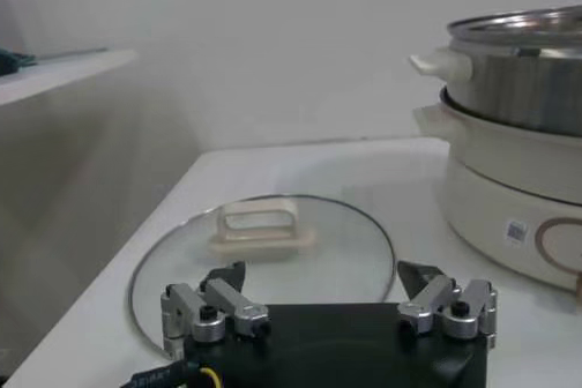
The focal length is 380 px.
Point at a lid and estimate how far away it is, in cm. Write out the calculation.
Pixel: (311, 244)
Edges: (128, 292), (385, 234)
Apparent span = √((385 - 128)² + (292 - 234)²) = 263 px
Physical span ≈ 27.8 cm
Depth = focal length · physical span / apparent span = 380 · 27.8 / 263 = 40.2 cm
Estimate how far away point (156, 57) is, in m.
0.701
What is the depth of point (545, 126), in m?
0.287
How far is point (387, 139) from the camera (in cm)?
73.6
